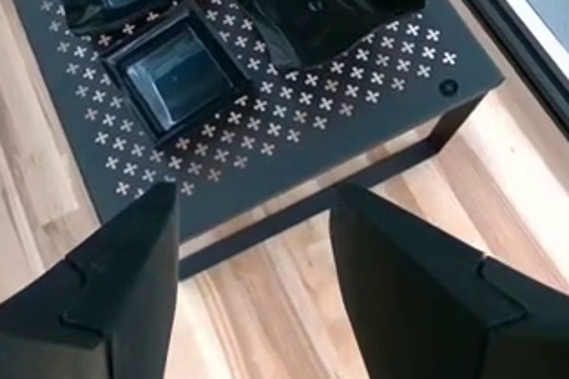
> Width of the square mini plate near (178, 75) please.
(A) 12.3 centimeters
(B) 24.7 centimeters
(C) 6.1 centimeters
C
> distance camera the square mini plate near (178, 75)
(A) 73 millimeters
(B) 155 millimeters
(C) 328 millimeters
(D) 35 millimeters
C
